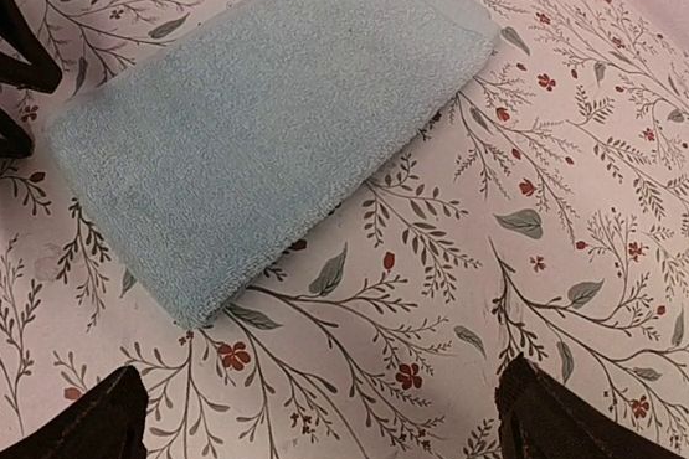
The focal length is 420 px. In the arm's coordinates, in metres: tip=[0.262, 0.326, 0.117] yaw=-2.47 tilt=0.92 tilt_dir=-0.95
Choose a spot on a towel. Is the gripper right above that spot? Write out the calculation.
Towel: pixel (211, 153)
Spot straight below the gripper: (307, 384)
Offset right in the picture: about -0.053 m
Offset up in the picture: about 0.120 m
Picture right, in the arm's axes = (cos(yaw), sin(yaw)) = (cos(-2.47), sin(-2.47)) = (-0.783, -0.622)
Picture up, in the arm's axes = (-sin(yaw), cos(yaw)) = (0.622, -0.783)
Move = offset right * picture right + offset up * picture up = -0.053 * (-0.783, -0.622) + 0.120 * (0.622, -0.783) = (0.116, -0.061) m
New position = tip + move = (0.262, 0.326) + (0.116, -0.061) = (0.378, 0.265) m
Distance to move = sqrt(0.116^2 + (-0.061)^2) = 0.131 m
Lined up (within 0.02 m)? 0.131 >= 0.02, so no
